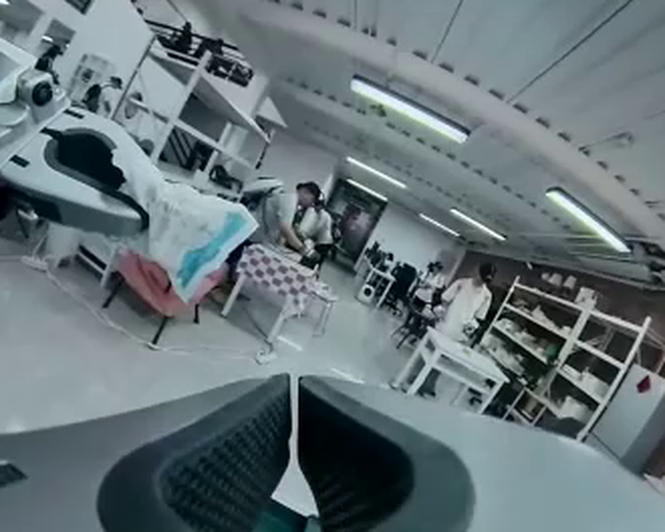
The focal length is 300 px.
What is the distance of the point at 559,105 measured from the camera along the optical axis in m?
2.696

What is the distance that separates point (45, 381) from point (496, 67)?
4897 mm

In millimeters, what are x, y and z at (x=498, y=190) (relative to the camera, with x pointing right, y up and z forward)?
(3508, 1489, 5935)

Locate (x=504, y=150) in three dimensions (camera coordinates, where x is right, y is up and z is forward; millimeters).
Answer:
(2782, 1751, 4356)

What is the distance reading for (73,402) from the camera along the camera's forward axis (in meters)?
1.589

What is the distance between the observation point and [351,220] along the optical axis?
767.3 cm

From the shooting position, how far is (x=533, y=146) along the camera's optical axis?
3.266m

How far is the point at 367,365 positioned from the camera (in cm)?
496.8

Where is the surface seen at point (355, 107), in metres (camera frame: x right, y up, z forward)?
(0.524, 3.142, 5.595)

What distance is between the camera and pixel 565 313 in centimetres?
577.5

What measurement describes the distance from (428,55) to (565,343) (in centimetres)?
547.3

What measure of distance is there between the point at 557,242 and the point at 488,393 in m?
4.382

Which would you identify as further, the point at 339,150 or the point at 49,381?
the point at 339,150

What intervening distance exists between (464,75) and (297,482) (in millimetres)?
4481

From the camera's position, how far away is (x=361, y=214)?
25.017ft

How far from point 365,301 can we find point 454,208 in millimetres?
3235

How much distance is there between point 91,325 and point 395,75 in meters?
4.324

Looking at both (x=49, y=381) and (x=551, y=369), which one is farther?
(x=551, y=369)

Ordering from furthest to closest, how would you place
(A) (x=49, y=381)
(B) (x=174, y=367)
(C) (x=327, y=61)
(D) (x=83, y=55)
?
(D) (x=83, y=55)
(C) (x=327, y=61)
(B) (x=174, y=367)
(A) (x=49, y=381)

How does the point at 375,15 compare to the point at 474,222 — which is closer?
the point at 375,15

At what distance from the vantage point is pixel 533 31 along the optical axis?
76.70 inches

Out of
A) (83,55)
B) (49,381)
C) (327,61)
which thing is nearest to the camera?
(49,381)

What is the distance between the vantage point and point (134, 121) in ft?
20.915
